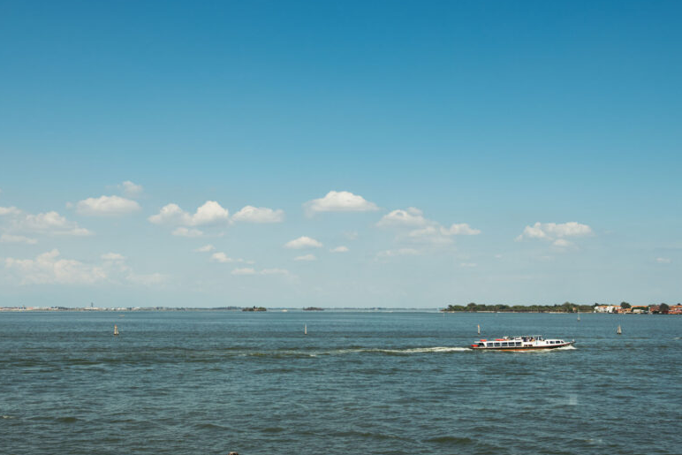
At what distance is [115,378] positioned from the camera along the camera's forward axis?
59.5 meters

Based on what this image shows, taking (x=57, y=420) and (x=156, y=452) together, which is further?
(x=57, y=420)

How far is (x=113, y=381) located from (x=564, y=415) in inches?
1616

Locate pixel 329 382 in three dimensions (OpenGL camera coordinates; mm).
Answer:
(-1200, -15264, -57945)

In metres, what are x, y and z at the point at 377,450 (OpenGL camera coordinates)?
(1.93, -11.86, -31.56)

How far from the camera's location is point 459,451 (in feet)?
103

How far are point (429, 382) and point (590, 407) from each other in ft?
54.8

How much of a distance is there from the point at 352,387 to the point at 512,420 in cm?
1860

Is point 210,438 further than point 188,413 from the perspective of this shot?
No

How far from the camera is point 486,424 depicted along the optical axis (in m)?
38.3

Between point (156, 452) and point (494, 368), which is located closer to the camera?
point (156, 452)

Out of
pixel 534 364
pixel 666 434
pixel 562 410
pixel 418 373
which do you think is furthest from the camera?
pixel 534 364

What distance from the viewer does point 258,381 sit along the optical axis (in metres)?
58.7

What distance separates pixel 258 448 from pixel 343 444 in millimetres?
4654

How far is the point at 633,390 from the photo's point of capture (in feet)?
179

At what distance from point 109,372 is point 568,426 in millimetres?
48104

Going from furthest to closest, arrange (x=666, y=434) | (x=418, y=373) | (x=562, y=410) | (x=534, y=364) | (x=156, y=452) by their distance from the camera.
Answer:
(x=534, y=364) → (x=418, y=373) → (x=562, y=410) → (x=666, y=434) → (x=156, y=452)

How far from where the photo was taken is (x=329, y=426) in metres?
37.3

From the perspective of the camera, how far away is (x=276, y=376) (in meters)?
62.5

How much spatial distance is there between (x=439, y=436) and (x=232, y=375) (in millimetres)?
32912

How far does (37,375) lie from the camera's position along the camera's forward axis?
2379 inches

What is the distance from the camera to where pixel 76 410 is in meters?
41.7

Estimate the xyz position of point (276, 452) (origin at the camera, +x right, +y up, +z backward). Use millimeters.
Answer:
(-3401, -11784, -30763)
